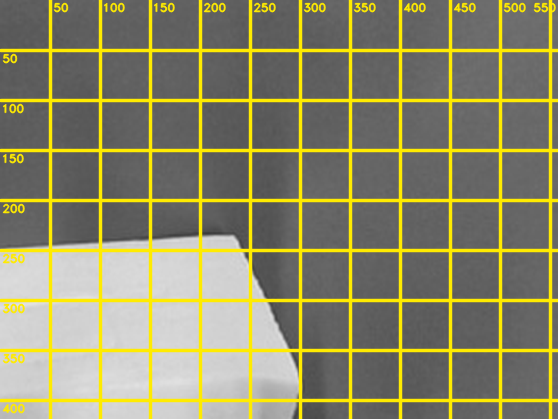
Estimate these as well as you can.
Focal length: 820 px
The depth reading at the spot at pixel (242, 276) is 0.16 meters.
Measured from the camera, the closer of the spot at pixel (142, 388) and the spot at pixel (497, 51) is the spot at pixel (142, 388).
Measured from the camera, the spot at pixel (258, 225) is 0.19 meters away.
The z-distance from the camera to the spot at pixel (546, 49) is 0.19 meters.
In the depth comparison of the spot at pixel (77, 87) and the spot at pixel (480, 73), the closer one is the spot at pixel (77, 87).
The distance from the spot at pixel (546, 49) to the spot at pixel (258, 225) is 0.08 meters.
